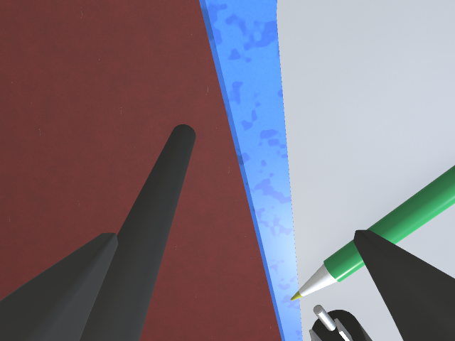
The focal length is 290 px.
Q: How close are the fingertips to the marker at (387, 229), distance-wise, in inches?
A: approx 2.4 in
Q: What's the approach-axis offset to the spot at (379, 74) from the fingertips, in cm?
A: That'd be 1.0 cm.
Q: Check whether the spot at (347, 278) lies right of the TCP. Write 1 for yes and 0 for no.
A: 1
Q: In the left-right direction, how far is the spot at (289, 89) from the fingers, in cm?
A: About 1.9 cm to the right.
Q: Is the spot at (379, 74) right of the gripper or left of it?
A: It's right for the spot at (379, 74).
